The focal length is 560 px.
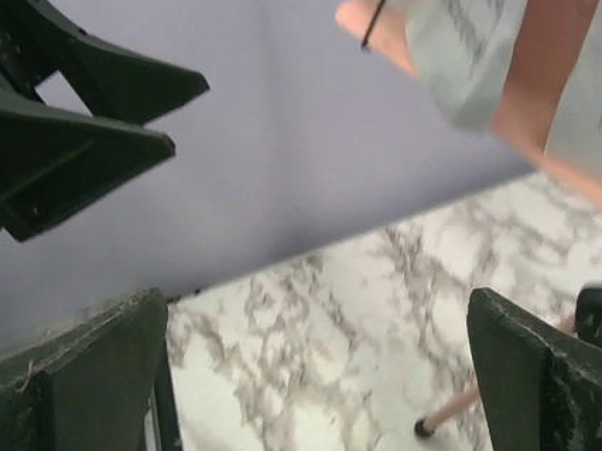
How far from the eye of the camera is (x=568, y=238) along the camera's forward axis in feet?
2.439

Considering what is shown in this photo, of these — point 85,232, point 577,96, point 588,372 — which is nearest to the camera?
point 588,372

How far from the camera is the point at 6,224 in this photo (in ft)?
0.876

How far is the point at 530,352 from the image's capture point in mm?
98

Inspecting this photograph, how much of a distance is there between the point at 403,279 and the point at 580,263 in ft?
0.764

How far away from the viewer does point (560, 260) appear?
717 mm

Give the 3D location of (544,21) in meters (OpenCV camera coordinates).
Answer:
(0.103, -0.086, 0.227)

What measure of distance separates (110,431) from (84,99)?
0.284 m

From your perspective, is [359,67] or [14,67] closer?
[14,67]

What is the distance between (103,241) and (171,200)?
108 mm

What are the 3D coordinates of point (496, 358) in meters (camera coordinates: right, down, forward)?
(0.043, 0.029, 0.118)

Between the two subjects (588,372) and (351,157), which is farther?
(351,157)

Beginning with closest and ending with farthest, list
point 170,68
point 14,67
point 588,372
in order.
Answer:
point 588,372, point 14,67, point 170,68

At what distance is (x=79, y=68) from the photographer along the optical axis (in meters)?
0.344

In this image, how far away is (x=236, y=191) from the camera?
767 millimetres

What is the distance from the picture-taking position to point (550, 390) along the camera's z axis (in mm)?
88

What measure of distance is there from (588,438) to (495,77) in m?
0.158

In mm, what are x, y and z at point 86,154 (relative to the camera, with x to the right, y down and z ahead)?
(-99, -33, 263)

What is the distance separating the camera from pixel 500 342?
11.6 cm

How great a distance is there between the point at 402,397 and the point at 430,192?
36.1 centimetres

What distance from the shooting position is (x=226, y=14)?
62.4 cm

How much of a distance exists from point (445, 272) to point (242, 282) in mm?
288

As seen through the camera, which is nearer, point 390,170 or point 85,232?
point 85,232
